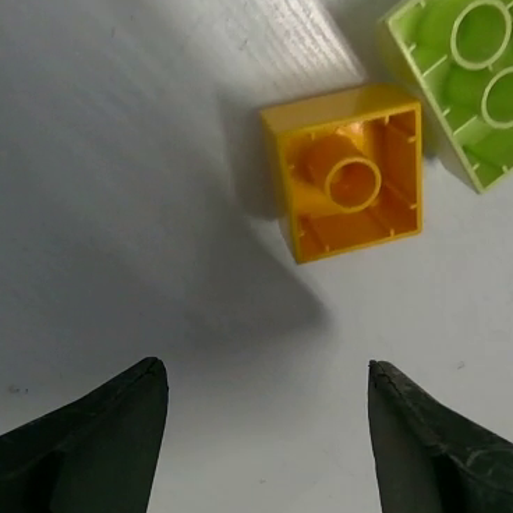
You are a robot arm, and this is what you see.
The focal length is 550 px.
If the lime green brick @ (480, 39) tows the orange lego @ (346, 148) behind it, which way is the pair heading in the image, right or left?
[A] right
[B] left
[A] right
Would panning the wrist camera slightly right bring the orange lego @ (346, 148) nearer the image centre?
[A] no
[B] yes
[B] yes
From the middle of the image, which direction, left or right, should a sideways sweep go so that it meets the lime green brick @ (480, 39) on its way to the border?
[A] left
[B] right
[B] right
